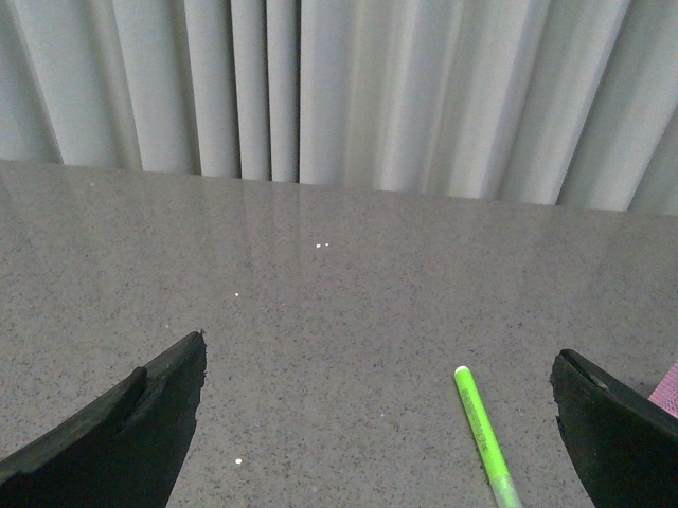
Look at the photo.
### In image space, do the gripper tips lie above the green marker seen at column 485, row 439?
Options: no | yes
yes

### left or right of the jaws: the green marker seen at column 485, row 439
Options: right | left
right

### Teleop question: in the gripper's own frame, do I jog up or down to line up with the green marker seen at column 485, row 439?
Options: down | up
down

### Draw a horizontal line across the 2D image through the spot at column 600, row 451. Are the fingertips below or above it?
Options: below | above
above

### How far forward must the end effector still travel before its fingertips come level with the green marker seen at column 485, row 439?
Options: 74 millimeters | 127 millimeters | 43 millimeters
127 millimeters

